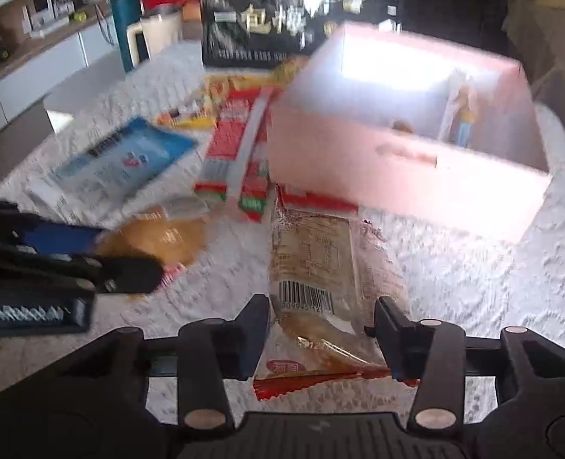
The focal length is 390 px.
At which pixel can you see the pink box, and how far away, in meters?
(400, 170), 0.252 meters

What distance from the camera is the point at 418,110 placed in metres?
0.37

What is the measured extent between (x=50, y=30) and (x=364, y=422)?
235.3 centimetres

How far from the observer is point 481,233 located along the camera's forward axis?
0.26m

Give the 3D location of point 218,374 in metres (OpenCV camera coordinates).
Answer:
(-0.013, 0.028, 0.073)

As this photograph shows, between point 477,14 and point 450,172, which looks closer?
point 450,172

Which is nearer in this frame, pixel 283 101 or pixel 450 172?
pixel 450 172

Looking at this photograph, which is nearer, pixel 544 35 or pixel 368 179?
pixel 368 179

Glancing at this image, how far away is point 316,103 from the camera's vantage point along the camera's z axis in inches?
13.48

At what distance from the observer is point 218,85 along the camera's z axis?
1.188 feet

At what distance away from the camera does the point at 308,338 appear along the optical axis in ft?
0.42

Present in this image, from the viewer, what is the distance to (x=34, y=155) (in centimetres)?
36.9

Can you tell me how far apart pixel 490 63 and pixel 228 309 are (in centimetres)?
34.1

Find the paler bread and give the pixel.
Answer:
(332, 275)

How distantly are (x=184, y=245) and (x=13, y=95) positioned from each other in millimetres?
1920

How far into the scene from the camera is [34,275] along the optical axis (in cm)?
11.6

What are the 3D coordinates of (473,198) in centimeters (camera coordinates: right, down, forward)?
(12.8, -2.0, 24.2)

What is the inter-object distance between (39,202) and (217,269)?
19.9cm

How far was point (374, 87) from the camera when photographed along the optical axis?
40.0cm
